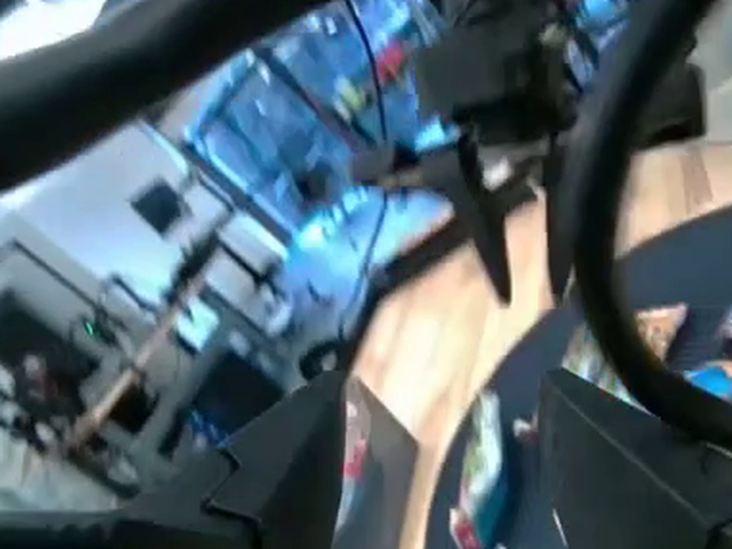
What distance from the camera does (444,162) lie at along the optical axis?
0.32 meters

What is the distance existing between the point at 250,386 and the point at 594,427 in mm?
3677

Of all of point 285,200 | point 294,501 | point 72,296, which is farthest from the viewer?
point 285,200

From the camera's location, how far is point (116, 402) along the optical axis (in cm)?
336.3

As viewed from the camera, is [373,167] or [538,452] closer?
[373,167]

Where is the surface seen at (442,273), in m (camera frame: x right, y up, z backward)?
(0.102, 0.001, -0.821)

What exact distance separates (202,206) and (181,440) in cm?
174.2

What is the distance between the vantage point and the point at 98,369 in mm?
3628

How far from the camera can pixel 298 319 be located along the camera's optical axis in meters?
4.51

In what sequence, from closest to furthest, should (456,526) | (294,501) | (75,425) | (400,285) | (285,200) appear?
(294,501)
(456,526)
(400,285)
(75,425)
(285,200)

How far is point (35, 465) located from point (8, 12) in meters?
2.67

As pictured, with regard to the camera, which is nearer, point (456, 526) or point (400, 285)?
point (456, 526)

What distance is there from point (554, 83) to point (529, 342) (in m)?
0.28

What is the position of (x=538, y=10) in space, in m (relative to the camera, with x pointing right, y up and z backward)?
(0.086, 0.132, -0.310)

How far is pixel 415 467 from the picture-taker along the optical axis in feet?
1.77

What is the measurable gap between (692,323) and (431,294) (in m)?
0.42

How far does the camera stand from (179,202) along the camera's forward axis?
443.5 cm

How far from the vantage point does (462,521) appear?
1.263 ft

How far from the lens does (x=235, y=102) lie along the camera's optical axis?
185.24 inches

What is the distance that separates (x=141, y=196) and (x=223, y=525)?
4.60 meters

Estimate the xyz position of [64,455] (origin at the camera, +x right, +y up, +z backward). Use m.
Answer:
(-1.616, -0.976, -3.353)

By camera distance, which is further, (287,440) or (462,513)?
(462,513)

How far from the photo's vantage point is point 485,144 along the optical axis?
0.32 metres
